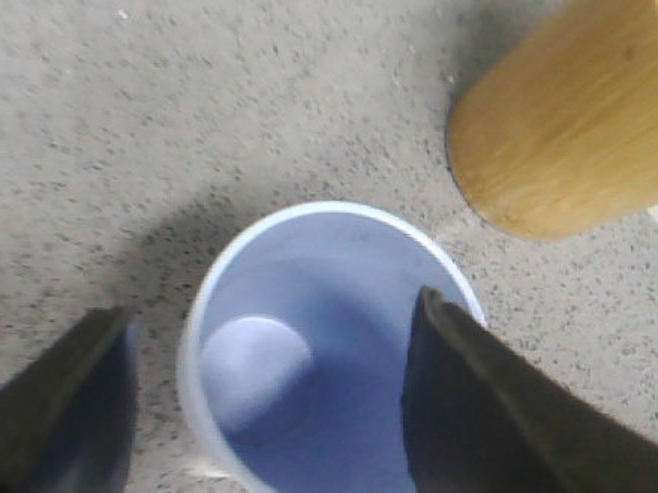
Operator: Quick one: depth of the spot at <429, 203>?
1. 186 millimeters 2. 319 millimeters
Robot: 2
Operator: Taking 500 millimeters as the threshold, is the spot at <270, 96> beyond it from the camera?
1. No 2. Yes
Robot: 1
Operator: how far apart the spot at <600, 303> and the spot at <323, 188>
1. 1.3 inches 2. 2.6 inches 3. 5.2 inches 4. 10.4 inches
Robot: 3
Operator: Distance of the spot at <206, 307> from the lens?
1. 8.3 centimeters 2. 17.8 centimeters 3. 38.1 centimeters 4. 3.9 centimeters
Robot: 2
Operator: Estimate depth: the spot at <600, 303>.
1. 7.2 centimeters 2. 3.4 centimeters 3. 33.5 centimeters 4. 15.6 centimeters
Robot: 3
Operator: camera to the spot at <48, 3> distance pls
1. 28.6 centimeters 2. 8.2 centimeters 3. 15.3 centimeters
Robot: 1
